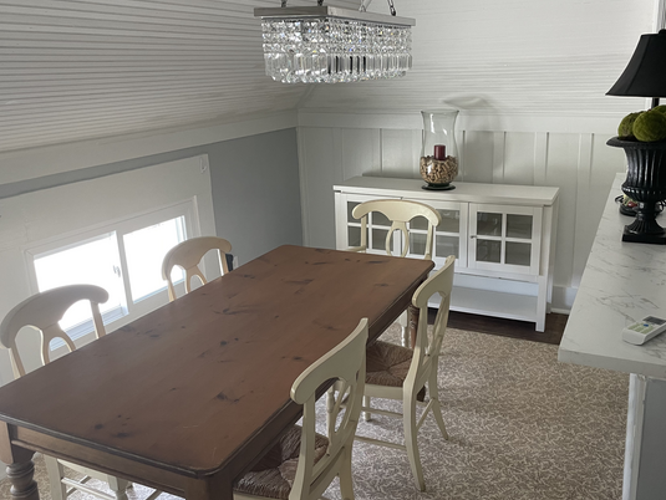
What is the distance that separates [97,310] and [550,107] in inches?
106

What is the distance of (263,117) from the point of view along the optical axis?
4087 millimetres

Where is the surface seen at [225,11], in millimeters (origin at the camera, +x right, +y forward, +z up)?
(-420, 2477, 937)

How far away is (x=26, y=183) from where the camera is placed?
8.88 feet

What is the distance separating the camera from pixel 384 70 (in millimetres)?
2085

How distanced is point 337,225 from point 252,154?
72 cm

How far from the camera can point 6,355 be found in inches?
105

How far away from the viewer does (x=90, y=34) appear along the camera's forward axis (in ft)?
6.93

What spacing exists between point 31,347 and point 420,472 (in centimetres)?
172

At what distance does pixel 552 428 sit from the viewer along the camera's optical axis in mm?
2739

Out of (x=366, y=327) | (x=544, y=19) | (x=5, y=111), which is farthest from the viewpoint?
(x=544, y=19)

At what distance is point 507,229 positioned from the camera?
3610mm

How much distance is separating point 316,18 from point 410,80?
2.07 meters

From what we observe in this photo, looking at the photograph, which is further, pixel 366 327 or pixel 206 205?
pixel 206 205

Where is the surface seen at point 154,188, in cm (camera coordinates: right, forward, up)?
(-92, 329, 32)

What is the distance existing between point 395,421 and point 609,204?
4.35 feet

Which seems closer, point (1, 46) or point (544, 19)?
point (1, 46)

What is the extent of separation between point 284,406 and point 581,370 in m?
2.11

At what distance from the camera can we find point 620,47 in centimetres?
298

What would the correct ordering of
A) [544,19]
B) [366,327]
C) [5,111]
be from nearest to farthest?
[366,327]
[5,111]
[544,19]

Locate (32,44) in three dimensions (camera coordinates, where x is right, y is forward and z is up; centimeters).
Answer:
(-94, 200, 65)

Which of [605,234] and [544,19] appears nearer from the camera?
[605,234]

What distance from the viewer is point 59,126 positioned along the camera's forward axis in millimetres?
2645
